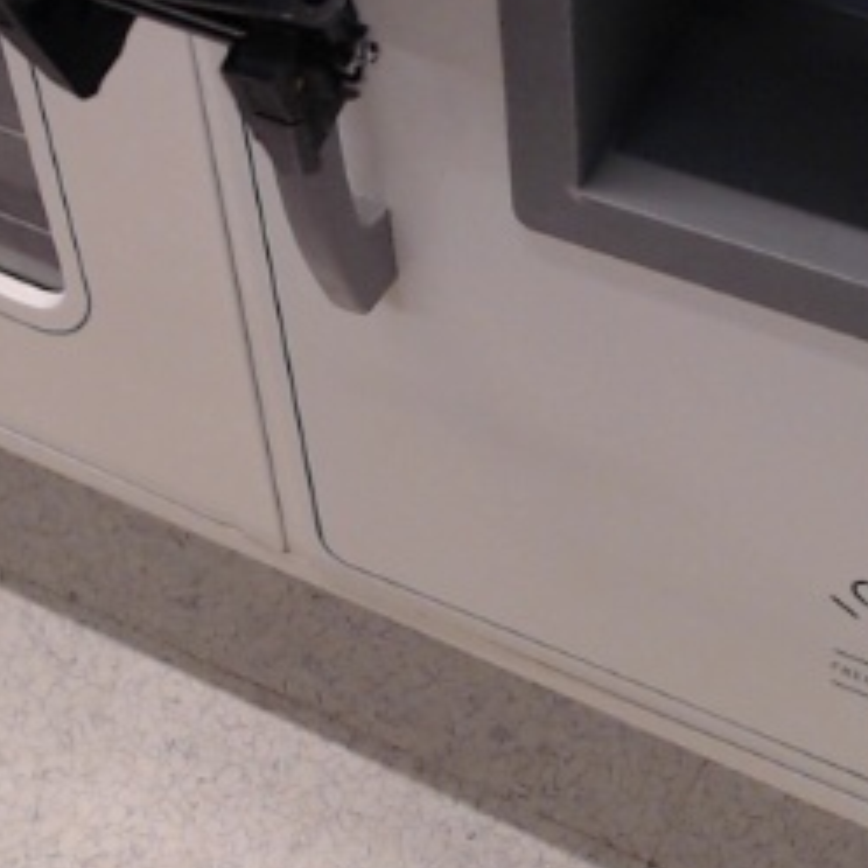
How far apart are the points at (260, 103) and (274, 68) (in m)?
0.01
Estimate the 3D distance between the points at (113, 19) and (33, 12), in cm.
3.2
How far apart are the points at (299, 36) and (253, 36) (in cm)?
0.9
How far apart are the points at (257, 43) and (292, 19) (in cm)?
1.7
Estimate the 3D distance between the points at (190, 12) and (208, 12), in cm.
0.4
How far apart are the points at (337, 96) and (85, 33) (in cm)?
5.8
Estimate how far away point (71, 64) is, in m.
0.47
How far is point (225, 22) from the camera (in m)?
0.43
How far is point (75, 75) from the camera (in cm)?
47.3
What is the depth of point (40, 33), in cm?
45.4
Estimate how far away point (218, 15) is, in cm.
42.6
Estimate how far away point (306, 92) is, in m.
0.43
